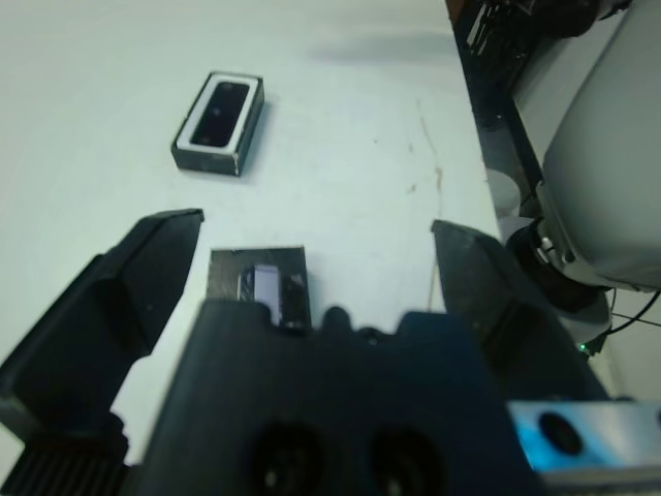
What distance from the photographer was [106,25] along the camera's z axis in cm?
39.6

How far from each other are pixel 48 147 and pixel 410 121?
0.337 m

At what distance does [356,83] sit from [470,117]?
0.123m

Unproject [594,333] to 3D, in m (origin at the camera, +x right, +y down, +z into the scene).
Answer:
(0.252, 0.075, 0.270)

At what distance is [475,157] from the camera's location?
0.272 meters

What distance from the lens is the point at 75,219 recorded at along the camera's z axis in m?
0.230

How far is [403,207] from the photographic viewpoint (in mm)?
238

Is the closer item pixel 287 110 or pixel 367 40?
pixel 287 110

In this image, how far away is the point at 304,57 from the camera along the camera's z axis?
0.352 metres

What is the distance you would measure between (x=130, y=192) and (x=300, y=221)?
5.54 inches

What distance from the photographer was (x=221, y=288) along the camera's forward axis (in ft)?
0.537

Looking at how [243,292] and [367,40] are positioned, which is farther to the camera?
[367,40]

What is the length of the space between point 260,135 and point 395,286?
0.179m

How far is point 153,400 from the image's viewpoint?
16.4 centimetres

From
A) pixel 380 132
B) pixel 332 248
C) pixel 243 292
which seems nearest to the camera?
pixel 243 292

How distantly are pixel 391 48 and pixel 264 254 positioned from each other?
0.347 meters

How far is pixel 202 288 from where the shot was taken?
195 millimetres

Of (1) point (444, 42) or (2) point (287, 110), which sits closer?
(2) point (287, 110)

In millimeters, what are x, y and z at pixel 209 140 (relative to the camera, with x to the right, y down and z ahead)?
(-85, -88, 244)

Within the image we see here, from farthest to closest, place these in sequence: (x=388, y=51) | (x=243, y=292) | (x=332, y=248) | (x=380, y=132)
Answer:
(x=388, y=51) > (x=380, y=132) > (x=332, y=248) > (x=243, y=292)

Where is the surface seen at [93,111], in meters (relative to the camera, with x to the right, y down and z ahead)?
(-0.223, -0.140, 0.303)

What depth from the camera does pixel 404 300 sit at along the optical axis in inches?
7.74

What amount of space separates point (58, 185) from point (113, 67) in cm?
18.8
